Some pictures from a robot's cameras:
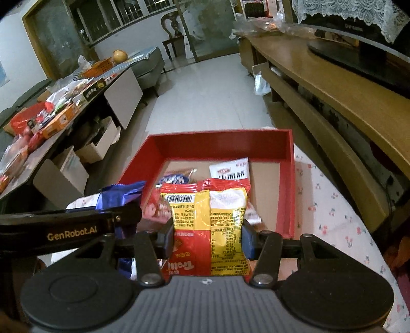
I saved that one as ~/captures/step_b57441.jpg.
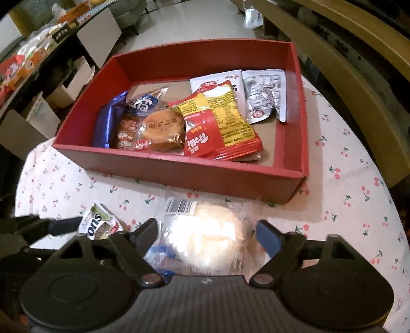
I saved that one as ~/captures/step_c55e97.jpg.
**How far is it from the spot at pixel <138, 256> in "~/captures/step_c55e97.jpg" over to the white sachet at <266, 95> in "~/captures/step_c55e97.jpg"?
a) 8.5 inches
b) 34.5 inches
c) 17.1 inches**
a

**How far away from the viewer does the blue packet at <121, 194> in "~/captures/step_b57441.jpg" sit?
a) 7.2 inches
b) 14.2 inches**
a

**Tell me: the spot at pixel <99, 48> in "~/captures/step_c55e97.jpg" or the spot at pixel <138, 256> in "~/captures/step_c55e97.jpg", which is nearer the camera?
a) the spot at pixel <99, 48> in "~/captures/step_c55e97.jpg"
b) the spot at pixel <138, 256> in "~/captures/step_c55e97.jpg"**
b

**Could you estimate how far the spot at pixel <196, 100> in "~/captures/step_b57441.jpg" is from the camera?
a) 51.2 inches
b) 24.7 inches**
a

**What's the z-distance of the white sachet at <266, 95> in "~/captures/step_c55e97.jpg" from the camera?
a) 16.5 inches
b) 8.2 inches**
b

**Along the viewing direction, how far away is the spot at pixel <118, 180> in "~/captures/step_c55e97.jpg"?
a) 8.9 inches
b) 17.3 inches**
a

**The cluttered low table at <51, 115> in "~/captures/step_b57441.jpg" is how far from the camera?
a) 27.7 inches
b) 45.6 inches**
a

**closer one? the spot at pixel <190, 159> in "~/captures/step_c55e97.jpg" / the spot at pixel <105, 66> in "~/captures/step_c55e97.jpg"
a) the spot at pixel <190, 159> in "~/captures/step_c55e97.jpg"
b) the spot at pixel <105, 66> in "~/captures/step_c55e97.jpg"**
a

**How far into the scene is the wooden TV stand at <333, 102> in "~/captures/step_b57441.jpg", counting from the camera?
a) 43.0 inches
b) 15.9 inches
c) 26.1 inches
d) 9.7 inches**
d

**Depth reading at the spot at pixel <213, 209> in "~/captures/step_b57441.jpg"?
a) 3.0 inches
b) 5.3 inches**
b

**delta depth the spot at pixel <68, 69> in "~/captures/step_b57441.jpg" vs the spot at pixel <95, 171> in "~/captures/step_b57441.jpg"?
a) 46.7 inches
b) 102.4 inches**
a

